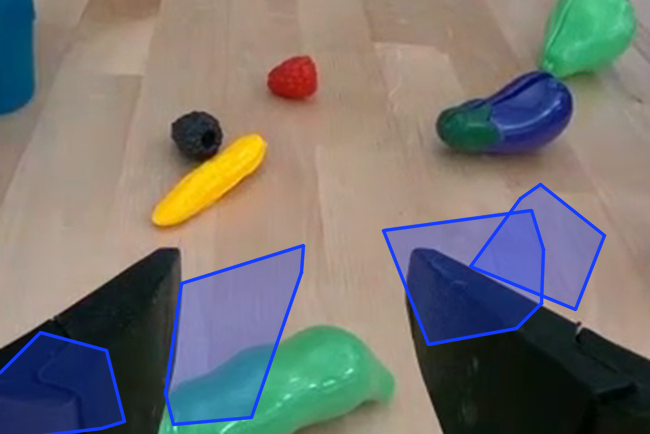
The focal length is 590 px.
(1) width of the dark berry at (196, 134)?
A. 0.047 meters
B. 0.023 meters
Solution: B. 0.023 meters
